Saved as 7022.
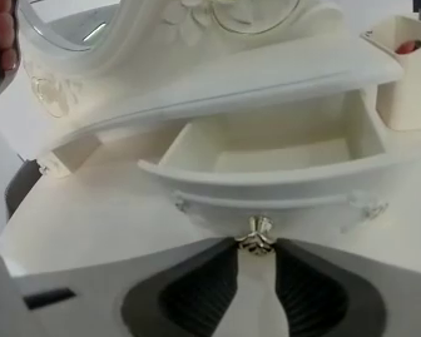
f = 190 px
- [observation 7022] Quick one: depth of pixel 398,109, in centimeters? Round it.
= 12
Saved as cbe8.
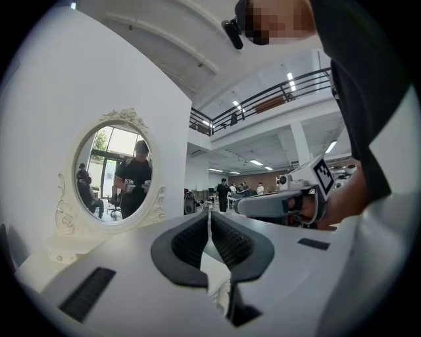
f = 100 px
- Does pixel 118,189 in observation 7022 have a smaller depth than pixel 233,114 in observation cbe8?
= yes
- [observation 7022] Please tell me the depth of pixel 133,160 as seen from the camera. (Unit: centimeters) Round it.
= 33
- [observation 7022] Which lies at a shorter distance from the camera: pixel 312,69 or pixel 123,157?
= pixel 312,69
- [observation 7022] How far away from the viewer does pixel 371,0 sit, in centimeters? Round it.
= 12
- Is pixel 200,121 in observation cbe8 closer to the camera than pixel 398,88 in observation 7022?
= no
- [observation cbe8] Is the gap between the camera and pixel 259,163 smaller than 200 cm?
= no
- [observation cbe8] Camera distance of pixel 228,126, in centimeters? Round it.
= 316
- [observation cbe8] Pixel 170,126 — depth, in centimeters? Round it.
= 71
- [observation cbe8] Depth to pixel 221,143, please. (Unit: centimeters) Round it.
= 302
